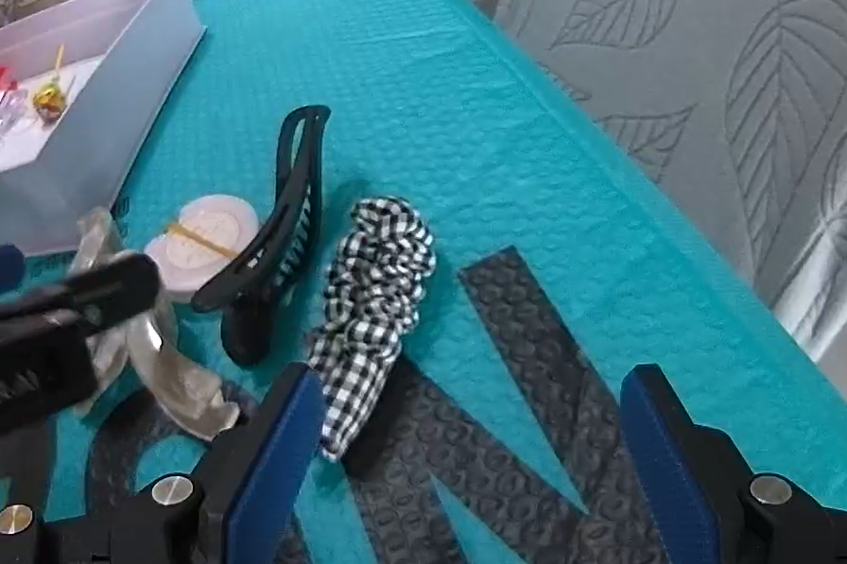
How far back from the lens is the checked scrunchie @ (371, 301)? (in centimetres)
approximately 18.7 centimetres
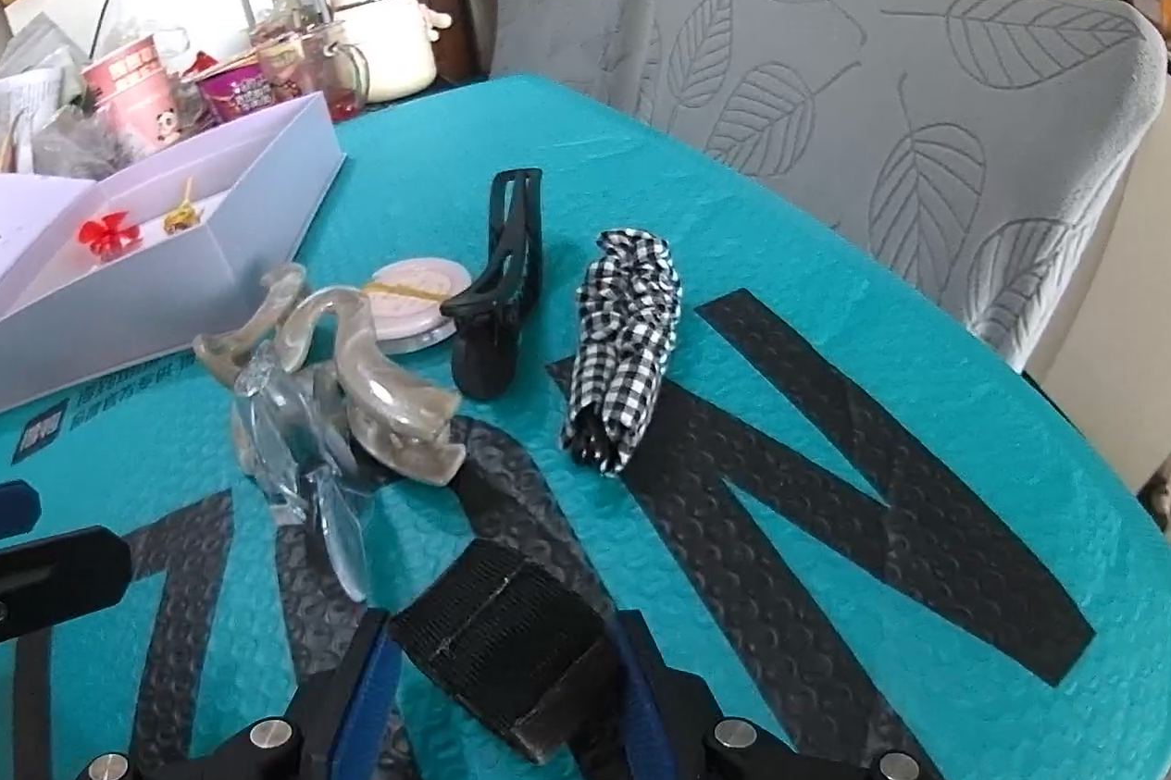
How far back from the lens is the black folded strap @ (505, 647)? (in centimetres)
approximately 9.4 centimetres
